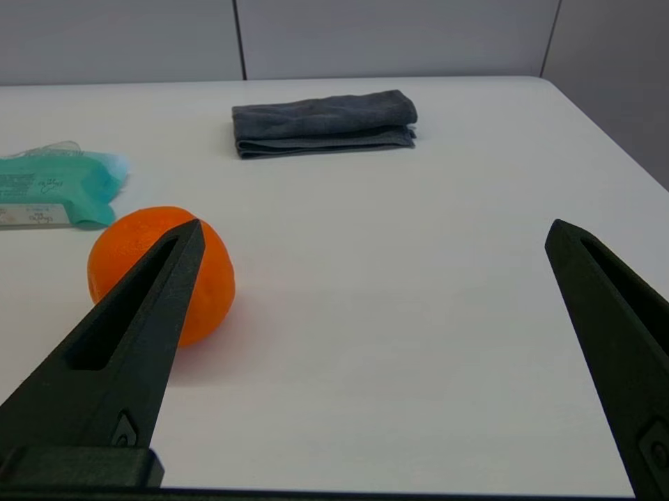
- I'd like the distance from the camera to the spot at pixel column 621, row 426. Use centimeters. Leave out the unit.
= 9.0
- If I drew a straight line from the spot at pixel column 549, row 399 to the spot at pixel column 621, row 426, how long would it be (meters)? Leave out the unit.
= 0.142
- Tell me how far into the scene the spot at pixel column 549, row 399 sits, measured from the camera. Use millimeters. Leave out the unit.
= 219
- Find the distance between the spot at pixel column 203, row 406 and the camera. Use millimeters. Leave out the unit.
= 219
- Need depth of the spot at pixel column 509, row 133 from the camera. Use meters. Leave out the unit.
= 0.462
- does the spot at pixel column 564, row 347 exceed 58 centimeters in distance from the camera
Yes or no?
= No.
